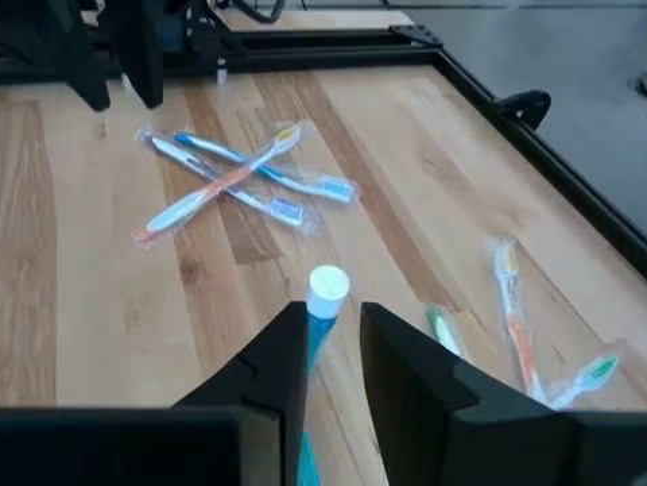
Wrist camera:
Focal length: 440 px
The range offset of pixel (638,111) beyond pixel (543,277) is 2274 mm.
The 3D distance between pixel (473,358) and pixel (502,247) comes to 121 mm.
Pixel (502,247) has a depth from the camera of 402 mm.
